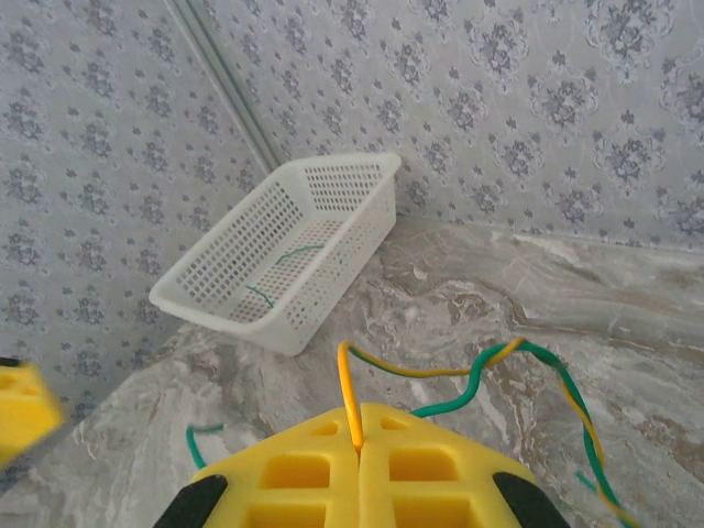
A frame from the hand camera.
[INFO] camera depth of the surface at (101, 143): 637 mm
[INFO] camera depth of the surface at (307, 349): 552 mm
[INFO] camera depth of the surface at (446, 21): 449 mm
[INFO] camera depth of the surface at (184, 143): 724 mm
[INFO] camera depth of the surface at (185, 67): 704 mm
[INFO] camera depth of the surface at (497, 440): 374 mm
